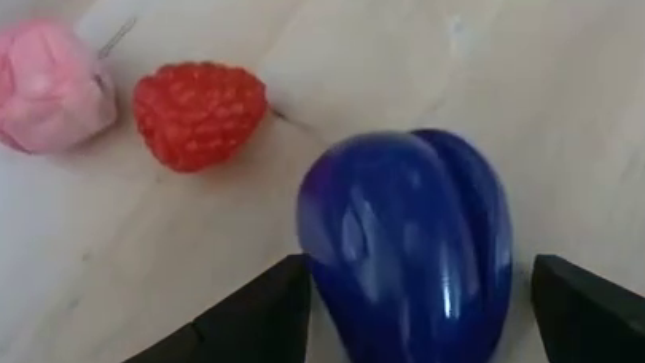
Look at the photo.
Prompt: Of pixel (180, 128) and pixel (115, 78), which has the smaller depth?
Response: pixel (180, 128)

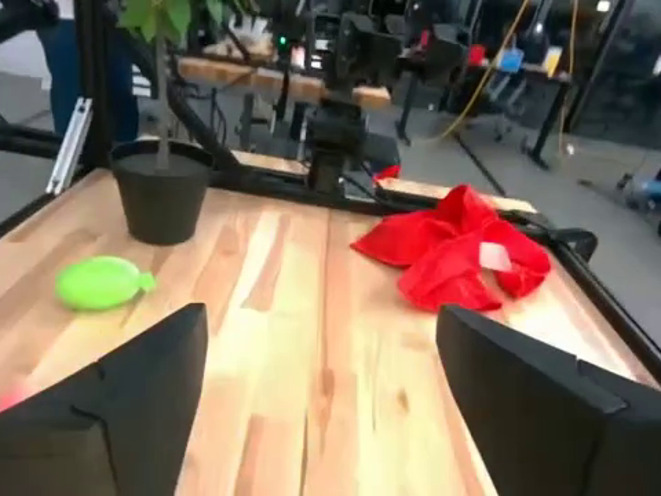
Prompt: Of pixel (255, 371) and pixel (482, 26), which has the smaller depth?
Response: pixel (255, 371)

